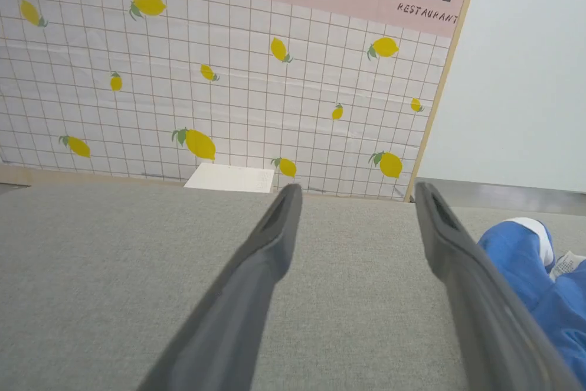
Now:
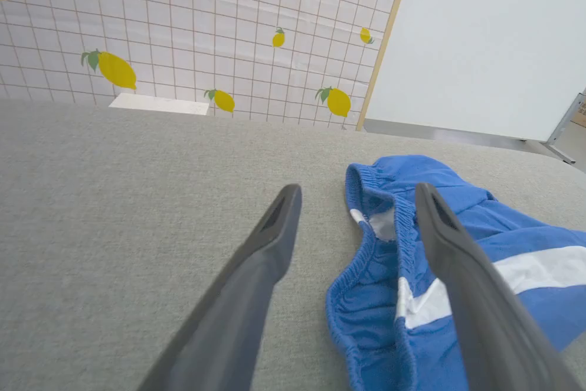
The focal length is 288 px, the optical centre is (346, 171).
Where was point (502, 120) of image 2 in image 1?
[558, 173]
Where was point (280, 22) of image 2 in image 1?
[339, 98]
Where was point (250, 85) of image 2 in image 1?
[311, 153]
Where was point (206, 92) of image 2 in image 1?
[273, 160]
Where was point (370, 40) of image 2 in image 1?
[420, 108]
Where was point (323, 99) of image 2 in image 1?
[376, 162]
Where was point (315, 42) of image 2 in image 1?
[369, 113]
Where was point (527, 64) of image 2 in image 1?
[580, 118]
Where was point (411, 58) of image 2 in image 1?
[459, 119]
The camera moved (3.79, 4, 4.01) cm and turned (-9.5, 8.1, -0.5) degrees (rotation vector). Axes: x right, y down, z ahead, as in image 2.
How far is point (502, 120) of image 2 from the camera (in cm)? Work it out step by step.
Match in image 1: (558, 173)
Lens distortion: small
Corrected for the turn = (558, 173) rotated by (9.5, -8.1, 0.5) degrees = (503, 128)
Shift in y = 128 - 120 = 8 px, too small to triangulate
Estimated depth ≈ 134.8 cm
